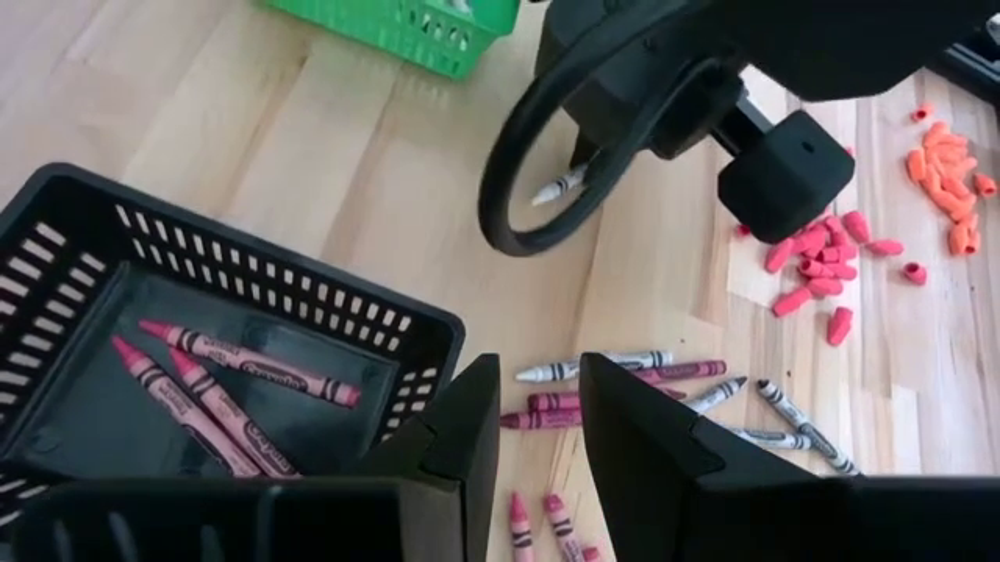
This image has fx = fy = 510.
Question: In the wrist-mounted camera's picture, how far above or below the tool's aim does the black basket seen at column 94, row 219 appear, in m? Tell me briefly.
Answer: 0.013 m up.

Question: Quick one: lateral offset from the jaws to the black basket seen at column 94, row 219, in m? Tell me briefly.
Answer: Probably 0.159 m to the left.

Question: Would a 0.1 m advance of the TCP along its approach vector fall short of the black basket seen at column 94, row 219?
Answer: No

